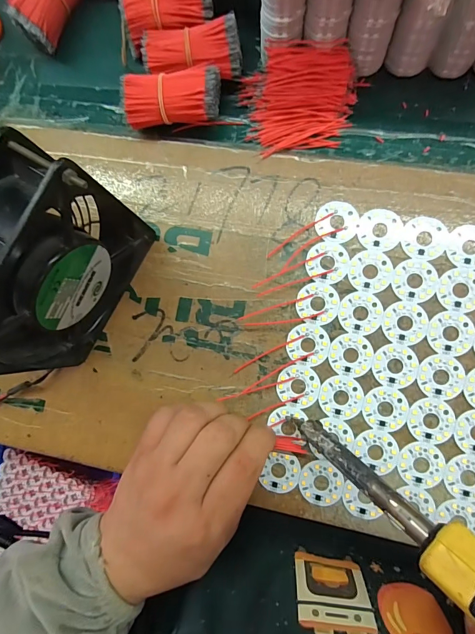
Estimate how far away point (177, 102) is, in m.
0.254
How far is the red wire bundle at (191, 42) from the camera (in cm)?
26.6
